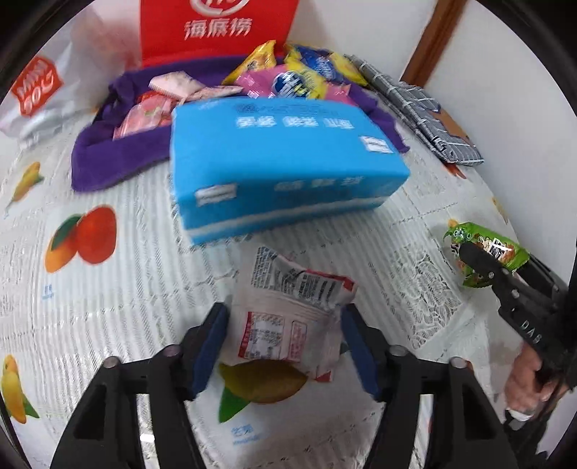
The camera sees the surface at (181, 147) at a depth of 10 cm.
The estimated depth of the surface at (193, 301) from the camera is 12 cm.
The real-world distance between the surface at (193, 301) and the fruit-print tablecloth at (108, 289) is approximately 6 cm.
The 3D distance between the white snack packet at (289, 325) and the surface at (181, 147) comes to 11 cm.
